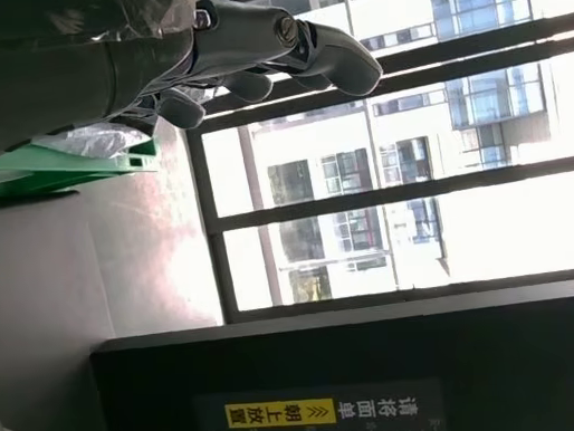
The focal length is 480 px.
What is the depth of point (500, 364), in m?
0.347
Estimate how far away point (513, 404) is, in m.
0.346
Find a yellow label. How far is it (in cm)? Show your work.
Position in the image: (290, 412)
Endpoints: (227, 417), (334, 410)
Size in pixels = sqrt((334 - 227)**2 + (417 - 410)**2) = 107 px
True size ~ 9.0 cm
Depth = focal length * true size / size in pixels = 480 * 9.0 / 107 = 40.4 cm
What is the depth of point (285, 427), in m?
0.390
